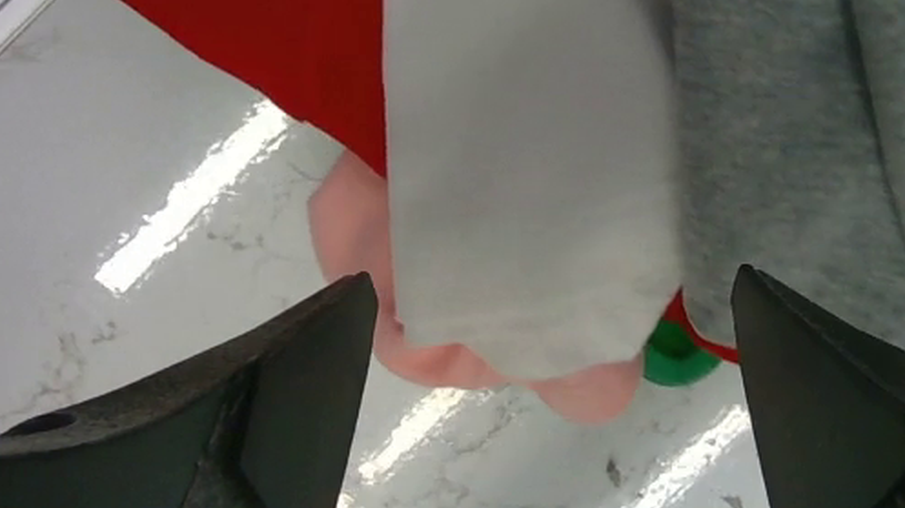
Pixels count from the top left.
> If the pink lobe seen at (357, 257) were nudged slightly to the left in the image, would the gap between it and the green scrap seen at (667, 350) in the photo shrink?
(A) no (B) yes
A
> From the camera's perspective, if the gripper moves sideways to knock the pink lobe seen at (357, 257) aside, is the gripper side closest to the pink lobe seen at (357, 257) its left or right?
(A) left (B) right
A
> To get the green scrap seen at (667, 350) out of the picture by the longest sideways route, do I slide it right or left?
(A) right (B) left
B
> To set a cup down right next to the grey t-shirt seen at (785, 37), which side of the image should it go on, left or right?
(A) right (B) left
A
